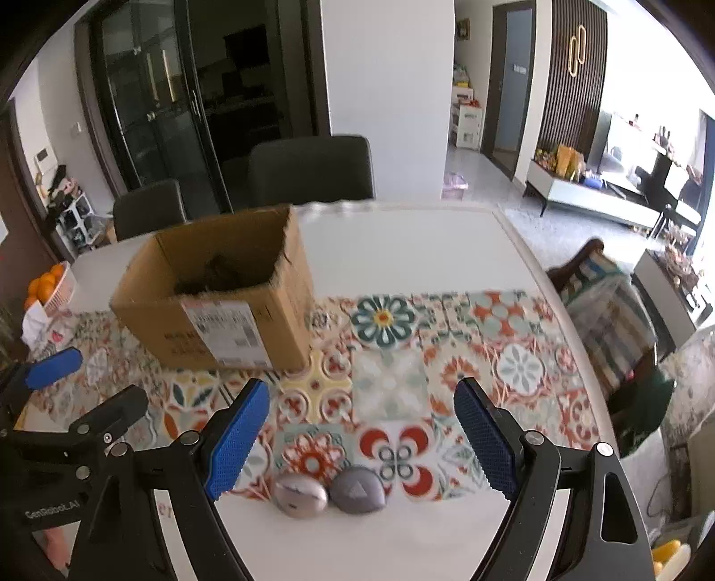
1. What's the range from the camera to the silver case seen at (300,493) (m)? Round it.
It's about 0.22 metres away.
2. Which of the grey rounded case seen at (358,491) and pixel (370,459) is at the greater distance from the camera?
pixel (370,459)
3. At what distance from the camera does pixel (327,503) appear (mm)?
Estimated at 239 millimetres.
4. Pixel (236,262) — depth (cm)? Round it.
Depth: 38 centimetres.
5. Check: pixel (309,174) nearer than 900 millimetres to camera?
yes
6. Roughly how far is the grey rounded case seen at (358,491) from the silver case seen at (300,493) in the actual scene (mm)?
Just about 58 millimetres.
